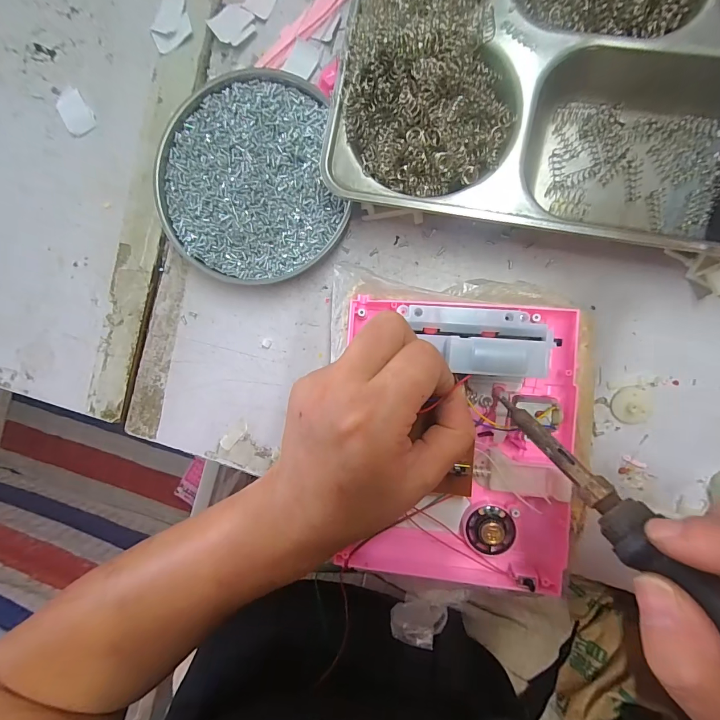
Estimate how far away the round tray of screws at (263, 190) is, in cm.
26.0
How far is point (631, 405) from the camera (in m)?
0.245
